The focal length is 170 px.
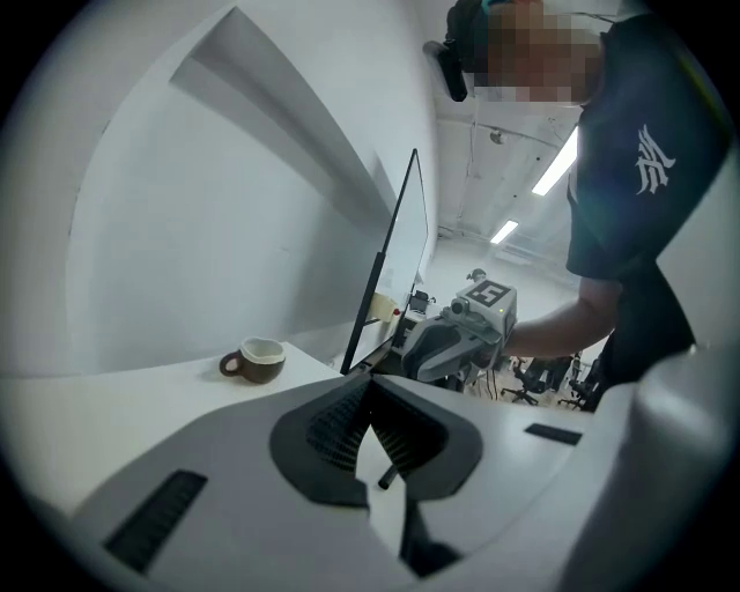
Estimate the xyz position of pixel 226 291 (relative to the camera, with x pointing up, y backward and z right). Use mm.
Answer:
(-1, -445, -438)

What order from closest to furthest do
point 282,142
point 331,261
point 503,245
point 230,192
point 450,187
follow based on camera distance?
point 230,192
point 282,142
point 331,261
point 450,187
point 503,245

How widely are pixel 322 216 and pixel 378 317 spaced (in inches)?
20.10

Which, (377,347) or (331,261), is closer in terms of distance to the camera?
(331,261)

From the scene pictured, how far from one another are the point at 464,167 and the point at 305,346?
2995mm

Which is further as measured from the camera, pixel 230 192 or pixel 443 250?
pixel 443 250

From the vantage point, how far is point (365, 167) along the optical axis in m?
0.633

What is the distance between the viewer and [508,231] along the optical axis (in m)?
2.783

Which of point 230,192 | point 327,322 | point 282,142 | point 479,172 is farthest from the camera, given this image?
point 479,172

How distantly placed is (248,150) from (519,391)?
342.3 cm

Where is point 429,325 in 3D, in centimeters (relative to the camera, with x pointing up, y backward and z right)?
(-5.1, -25.2, 9.0)

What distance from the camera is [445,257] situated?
4.313m

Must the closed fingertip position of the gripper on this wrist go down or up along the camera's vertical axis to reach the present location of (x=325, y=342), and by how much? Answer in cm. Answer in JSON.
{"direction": "down", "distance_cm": 29.0}

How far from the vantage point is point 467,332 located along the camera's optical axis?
221 millimetres

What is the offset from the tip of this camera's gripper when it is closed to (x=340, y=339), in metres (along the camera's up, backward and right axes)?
(-0.318, -1.212, -0.236)

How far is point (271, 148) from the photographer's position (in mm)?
404

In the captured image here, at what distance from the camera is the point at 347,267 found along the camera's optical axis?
108.6cm

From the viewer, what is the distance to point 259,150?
37.8 centimetres

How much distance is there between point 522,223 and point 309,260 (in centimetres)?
417.0

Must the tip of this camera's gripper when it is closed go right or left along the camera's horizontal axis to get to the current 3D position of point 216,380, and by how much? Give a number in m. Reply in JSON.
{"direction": "left", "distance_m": 0.293}

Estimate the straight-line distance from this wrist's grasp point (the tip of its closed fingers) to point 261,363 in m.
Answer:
0.277

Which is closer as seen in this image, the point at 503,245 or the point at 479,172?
the point at 479,172

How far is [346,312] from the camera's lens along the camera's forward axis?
1276mm

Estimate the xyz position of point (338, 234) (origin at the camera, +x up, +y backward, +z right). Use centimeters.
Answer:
(30.3, -88.2, -16.5)

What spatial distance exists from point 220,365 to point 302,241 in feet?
1.825

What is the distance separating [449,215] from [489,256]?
4.996 ft

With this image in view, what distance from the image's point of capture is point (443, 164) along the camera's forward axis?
7.166 feet
